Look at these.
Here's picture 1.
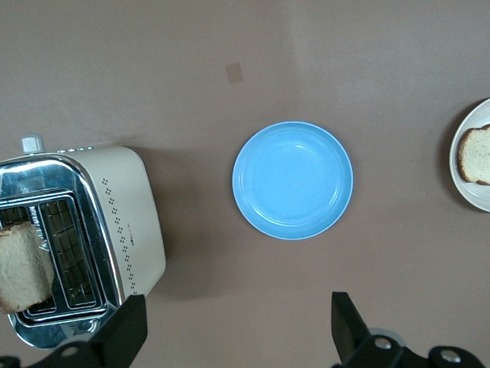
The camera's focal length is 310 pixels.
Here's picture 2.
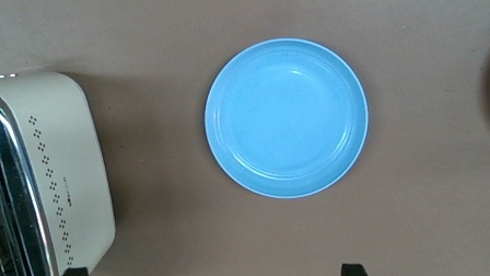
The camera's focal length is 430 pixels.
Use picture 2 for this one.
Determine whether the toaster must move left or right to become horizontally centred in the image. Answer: Right.
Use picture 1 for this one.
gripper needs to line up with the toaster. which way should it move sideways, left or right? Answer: Left.
